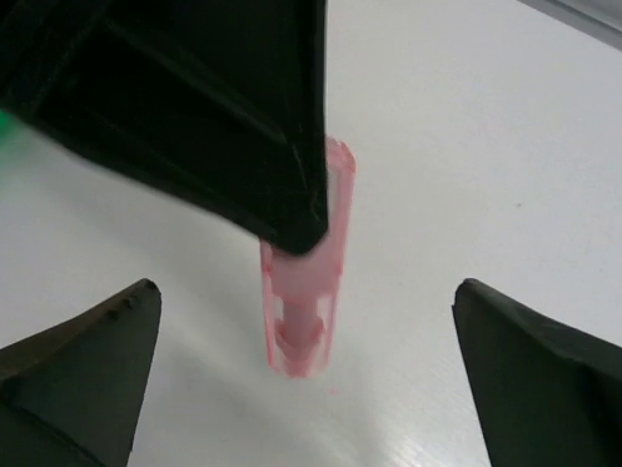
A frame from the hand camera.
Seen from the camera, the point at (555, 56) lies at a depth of 40.1 cm.
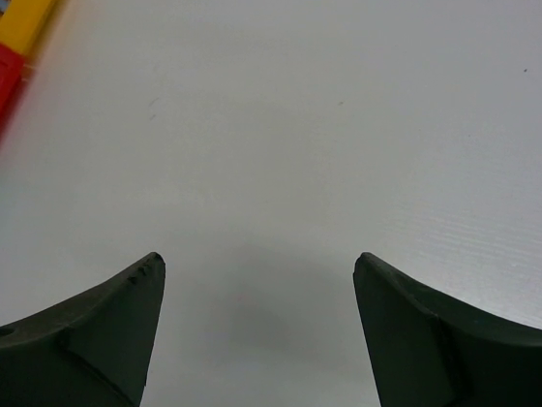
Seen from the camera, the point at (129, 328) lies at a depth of 10.7 cm.
